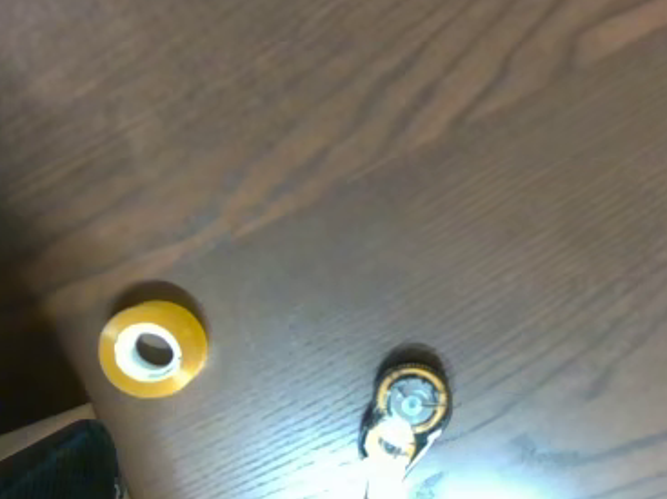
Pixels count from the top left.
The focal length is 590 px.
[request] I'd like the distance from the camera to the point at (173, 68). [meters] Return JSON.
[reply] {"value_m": 0.351}
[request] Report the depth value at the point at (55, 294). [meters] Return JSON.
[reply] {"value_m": 0.371}
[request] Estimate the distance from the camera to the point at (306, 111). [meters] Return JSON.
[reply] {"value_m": 0.343}
